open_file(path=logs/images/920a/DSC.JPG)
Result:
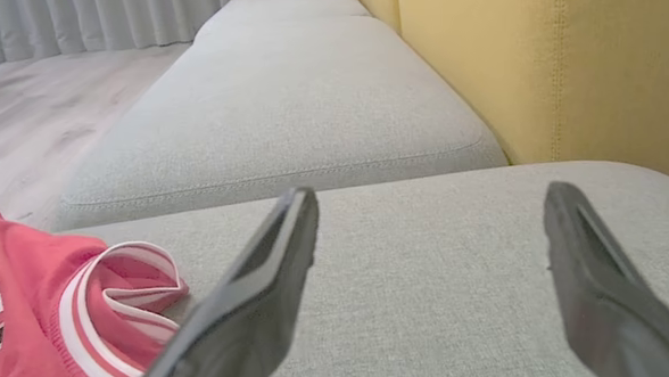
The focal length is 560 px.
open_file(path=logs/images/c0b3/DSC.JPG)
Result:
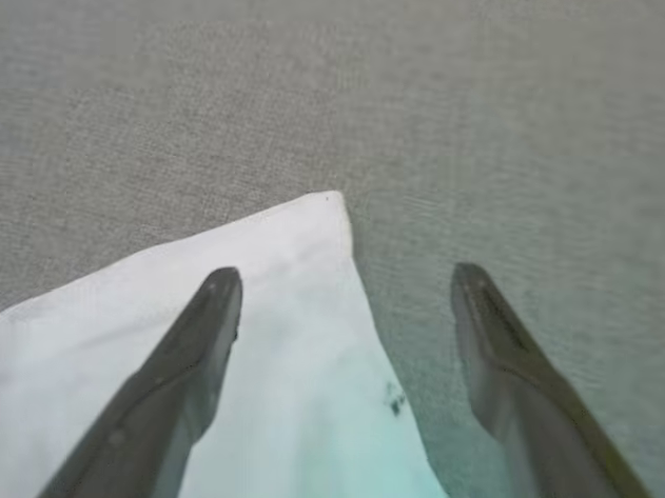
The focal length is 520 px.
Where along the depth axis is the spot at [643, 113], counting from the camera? Approx. 17.7 cm.
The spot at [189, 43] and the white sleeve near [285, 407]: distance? Approx. 14.2 cm.
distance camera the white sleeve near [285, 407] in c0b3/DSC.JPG Approx. 14.1 cm.
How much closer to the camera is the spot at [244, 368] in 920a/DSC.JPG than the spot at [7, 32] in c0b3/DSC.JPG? 12.2 cm.
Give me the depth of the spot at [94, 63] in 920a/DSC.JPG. Approx. 345.6 cm.
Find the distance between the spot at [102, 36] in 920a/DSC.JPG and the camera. Approx. 376.1 cm.
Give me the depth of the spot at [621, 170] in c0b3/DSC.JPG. Approx. 16.9 cm.
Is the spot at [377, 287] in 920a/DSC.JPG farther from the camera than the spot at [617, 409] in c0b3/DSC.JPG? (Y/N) Y.
